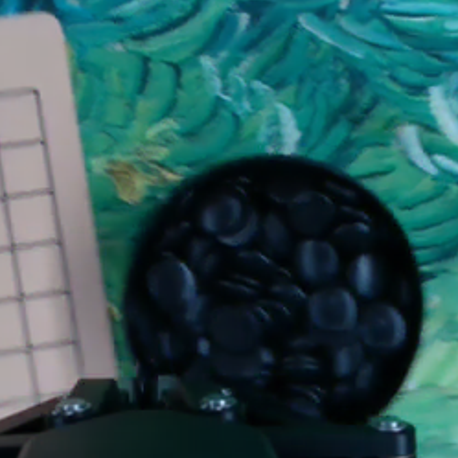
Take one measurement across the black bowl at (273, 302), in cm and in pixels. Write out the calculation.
Real size ≈ 12.7 cm
Opposite edges: (140, 241), (419, 320)
Size in pixels = √((419 − 140)² + (320 − 241)²) = 290 px
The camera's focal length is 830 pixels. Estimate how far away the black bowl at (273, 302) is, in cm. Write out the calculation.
Distance from the camera = focal length × real size / size in pixels = 830 × 12.7 / 290 = 36.3 cm
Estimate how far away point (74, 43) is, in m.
0.392
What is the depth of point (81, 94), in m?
0.393
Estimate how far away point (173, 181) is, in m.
0.397
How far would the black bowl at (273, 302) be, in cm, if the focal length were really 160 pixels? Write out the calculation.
Distance from the camera = focal length × real size / size in pixels = 160 × 12.7 / 290 = 7.0 cm
